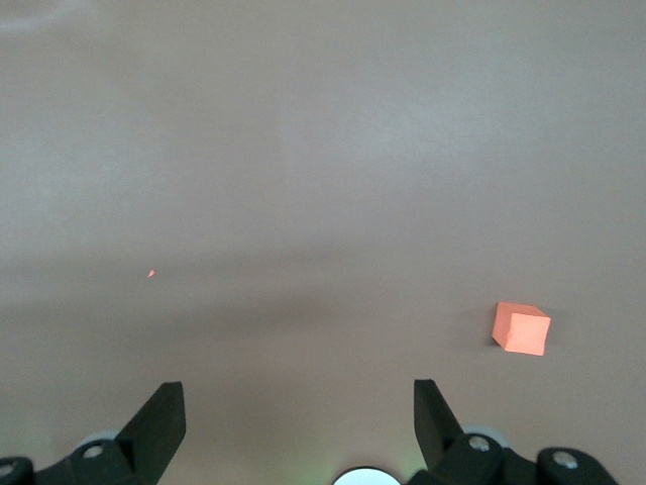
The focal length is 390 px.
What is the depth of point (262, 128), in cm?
64.4
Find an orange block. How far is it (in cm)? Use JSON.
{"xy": [521, 325], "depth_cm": 60.0}
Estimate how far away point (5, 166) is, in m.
0.69
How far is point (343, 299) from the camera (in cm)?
68.0
